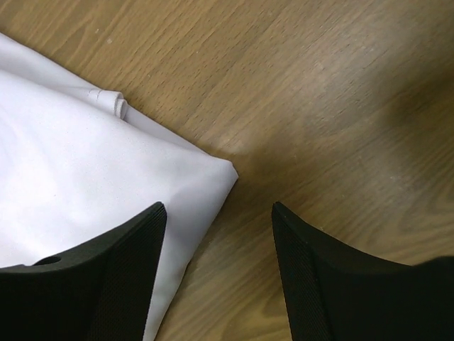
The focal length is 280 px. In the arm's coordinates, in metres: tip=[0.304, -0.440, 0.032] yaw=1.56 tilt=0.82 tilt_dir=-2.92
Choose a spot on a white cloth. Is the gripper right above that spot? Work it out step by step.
White cloth: at (86, 161)
Spot straight below the gripper: (218, 204)
Error right in the picture ≈ -0.075 m
Error up in the picture ≈ 0.023 m
Picture right, in the arm's axes = (cos(yaw), sin(yaw)) = (cos(1.56), sin(1.56)) = (0.011, 1.000)
Picture up, in the arm's axes = (-sin(yaw), cos(yaw)) = (-1.000, 0.011)
Move = error right · picture right + error up · picture up = -0.075 · (0.011, 1.000) + 0.023 · (-1.000, 0.011) = (-0.024, -0.075) m
Goal = tip + move = (0.304, -0.440) + (-0.024, -0.075) = (0.280, -0.515) m
Distance to move = √((-0.024)² + (-0.075)²) = 0.079 m
Lined up (within 0.02 m)? 0.079 ≥ 0.02, so no
